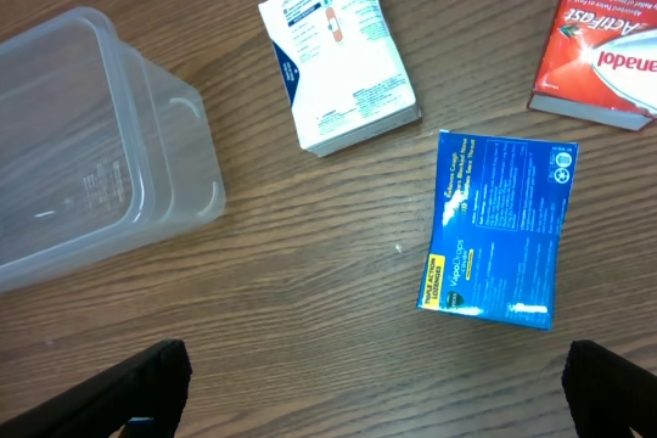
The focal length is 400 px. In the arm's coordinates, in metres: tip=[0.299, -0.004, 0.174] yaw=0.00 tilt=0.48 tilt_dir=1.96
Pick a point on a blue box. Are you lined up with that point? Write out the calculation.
Blue box: at (505, 177)
Going straight down, the gripper lands at: (420, 277)
Offset right in the image ≈ 0.050 m
Offset up in the image ≈ 0.061 m
Image right, in the arm's axes = (cos(yaw), sin(yaw)) = (cos(0.00), sin(0.00)) = (1.000, 0.000)
Image up, in the arm's axes = (-sin(yaw), cos(yaw)) = (0.000, 1.000)
Move = offset right × image right + offset up × image up = 0.050 × (1.000, 0.000) + 0.061 × (0.000, 1.000) = (0.050, 0.061) m
Goal = tip + move = (0.299, -0.004) + (0.050, 0.061) = (0.349, 0.057) m
Length of the move = √(0.050² + 0.061²) = 0.079 m
Lined up (within 0.02 m)? 0.079 ≥ 0.02, so no
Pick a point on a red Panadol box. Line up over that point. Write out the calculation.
Red Panadol box: at (616, 37)
Going straight down, the gripper lands at: (420, 277)
Offset right in the image ≈ 0.112 m
Offset up in the image ≈ 0.140 m
Image right, in the arm's axes = (cos(yaw), sin(yaw)) = (cos(0.00), sin(0.00)) = (1.000, 0.000)
Image up, in the arm's axes = (-sin(yaw), cos(yaw)) = (0.000, 1.000)
Move = offset right × image right + offset up × image up = 0.112 × (1.000, 0.000) + 0.140 × (0.000, 1.000) = (0.112, 0.140) m
Goal = tip + move = (0.299, -0.004) + (0.112, 0.140) = (0.411, 0.136) m
Length of the move = √(0.112² + 0.140²) = 0.179 m
Already lined up (within 0.02 m)? 0.179 ≥ 0.02, so no
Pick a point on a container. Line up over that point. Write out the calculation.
Container: at (102, 172)
Going straight down, the gripper lands at: (420, 277)
Offset right in the image ≈ -0.274 m
Offset up in the image ≈ 0.077 m
Image right, in the arm's axes = (cos(yaw), sin(yaw)) = (cos(0.00), sin(0.00)) = (1.000, 0.000)
Image up, in the arm's axes = (-sin(yaw), cos(yaw)) = (0.000, 1.000)
Move = offset right × image right + offset up × image up = -0.274 × (1.000, 0.000) + 0.077 × (0.000, 1.000) = (-0.274, 0.077) m
Goal = tip + move = (0.299, -0.004) + (-0.274, 0.077) = (0.025, 0.073) m
Length of the move = √((-0.274)² + 0.077²) = 0.285 m
Already lined up (within 0.02 m)? 0.285 ≥ 0.02, so no
